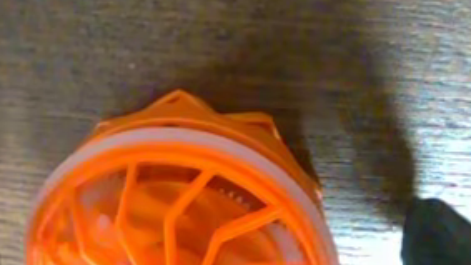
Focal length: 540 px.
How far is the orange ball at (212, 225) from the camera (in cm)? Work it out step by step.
Actual size ≈ 4.8 cm
Edge pixels: (29, 225), (325, 225)
Size in the image = 325 − 29 = 296 px
Distance = focal length × actual size ÷ size in the image = 540 × 4.8 ÷ 296 = 8.8 cm
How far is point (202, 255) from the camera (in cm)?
8.2
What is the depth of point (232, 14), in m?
0.097
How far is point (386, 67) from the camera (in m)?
0.096
